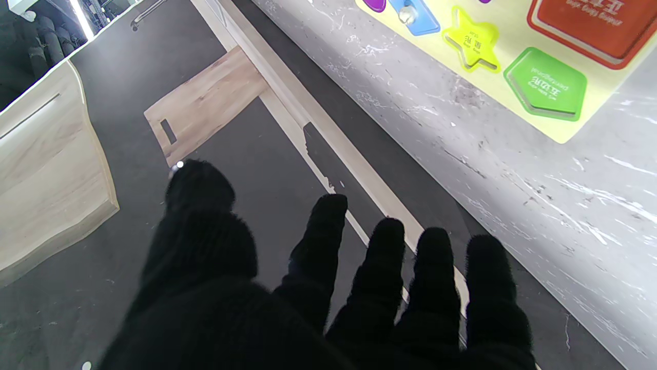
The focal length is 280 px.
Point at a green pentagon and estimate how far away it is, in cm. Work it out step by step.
Location: (546, 85)
Endpoints: (508, 66), (582, 107)
Size in pixels = √((582 − 508)² + (107 − 66)²) = 85 px
Actual size ≈ 4.6 cm
Depth = focal length × actual size ÷ size in pixels = 280 × 4.6 ÷ 85 = 15.2 cm
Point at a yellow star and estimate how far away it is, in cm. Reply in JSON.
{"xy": [472, 43], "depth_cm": 18.6}
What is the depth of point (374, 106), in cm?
49.7
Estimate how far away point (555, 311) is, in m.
0.39
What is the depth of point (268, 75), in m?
0.67
